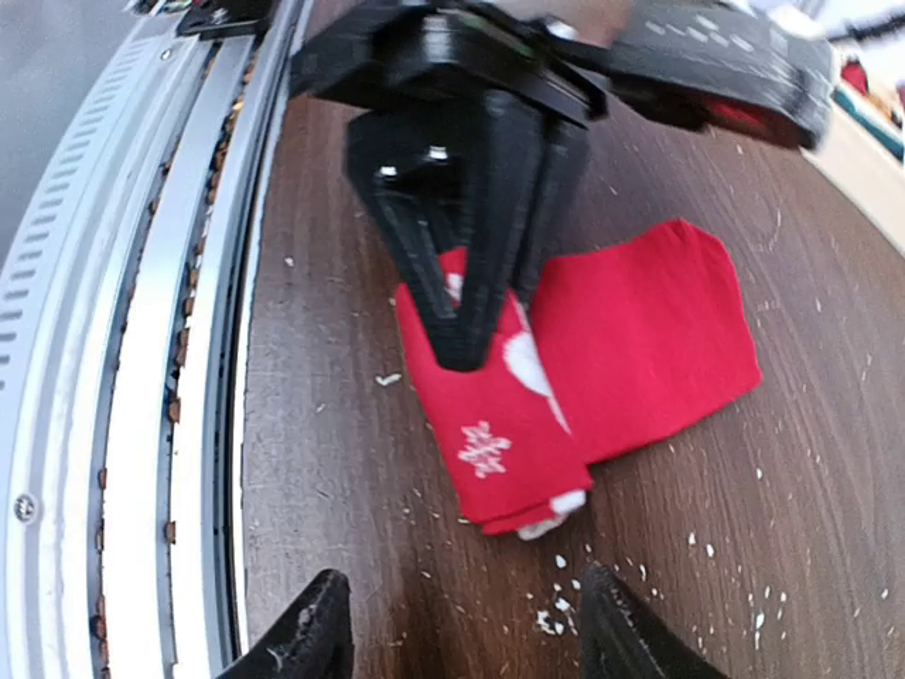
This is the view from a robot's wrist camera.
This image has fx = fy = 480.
The correct sideways move for the gripper to avoid the red sock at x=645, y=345 is to the left.
To place the red sock at the white snowflake, the robot would have to move it horizontally to the left in the image.
For the white snowflake versus the red sock in the camera frame, the vertical direction is down.
